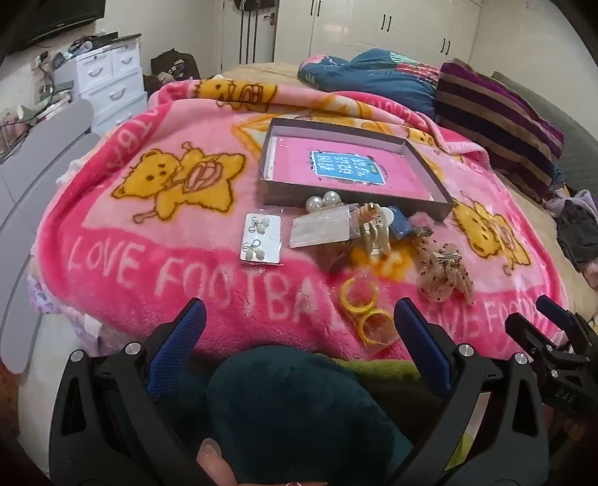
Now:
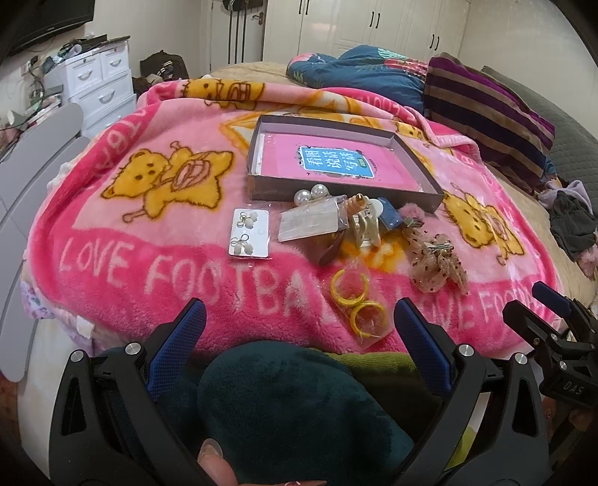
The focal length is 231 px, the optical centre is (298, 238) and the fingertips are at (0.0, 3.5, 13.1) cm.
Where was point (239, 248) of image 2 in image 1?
[250, 253]
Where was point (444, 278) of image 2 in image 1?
[451, 288]
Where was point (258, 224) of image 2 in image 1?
[269, 229]
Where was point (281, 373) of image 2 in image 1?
[290, 378]
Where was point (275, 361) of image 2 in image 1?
[284, 366]
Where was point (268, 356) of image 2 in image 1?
[277, 362]
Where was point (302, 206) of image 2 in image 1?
[314, 213]
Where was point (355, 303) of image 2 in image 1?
[363, 310]
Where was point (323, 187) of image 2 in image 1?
[335, 195]
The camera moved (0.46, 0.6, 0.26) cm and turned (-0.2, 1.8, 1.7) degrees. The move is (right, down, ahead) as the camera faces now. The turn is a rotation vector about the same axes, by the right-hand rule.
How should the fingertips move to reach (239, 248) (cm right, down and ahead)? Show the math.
Match in image 1: (250, 253)
Lens distortion: small
Corrected for the turn = (250, 253) rotated by (0.2, -1.8, -1.7) degrees = (243, 254)
Disparity in y = 254 - 248 = 6 px, too small to triangulate
Estimated depth ~ 22.8 cm
Right of the camera ~ -6.0 cm
Down from the camera ~ 1.0 cm
Offset = (right, down, depth) - fingertips = (-6.0, 1.0, 22.8) - (0.0, 3.5, 13.1) = (-6.0, -2.5, 9.7) cm
Between the fingers? no
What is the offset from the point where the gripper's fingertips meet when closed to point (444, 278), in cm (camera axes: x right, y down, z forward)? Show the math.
Match in image 1: (451, 288)
Lens distortion: too large to triangulate
Estimated depth ~ 22.1 cm
Right of the camera ~ 16.6 cm
Down from the camera ~ 4.6 cm
Offset = (right, down, depth) - fingertips = (16.6, 4.6, 22.1) - (0.0, 3.5, 13.1) = (16.6, 1.1, 9.0) cm
Between the fingers? no
